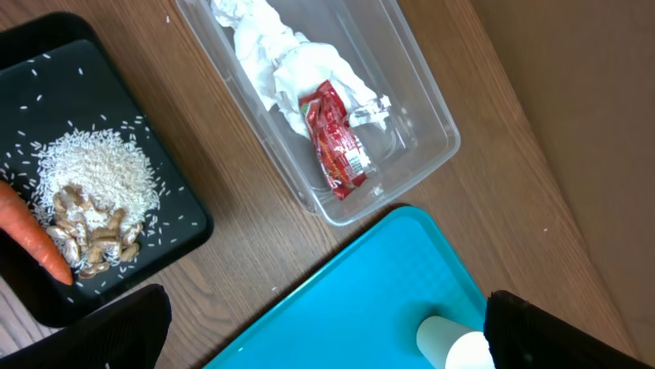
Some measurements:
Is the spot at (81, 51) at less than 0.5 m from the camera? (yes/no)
Yes
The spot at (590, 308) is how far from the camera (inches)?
22.6 in
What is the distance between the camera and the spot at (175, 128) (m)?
0.386 m
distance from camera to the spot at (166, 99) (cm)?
38.3 cm
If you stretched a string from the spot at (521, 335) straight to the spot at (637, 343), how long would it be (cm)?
76.4 cm
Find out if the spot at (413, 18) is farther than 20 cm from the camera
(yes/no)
Yes
